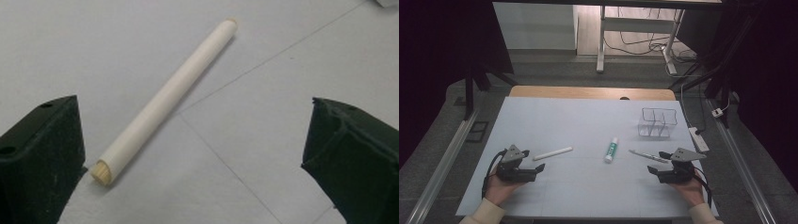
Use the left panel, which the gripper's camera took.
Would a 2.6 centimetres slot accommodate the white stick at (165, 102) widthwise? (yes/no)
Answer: yes
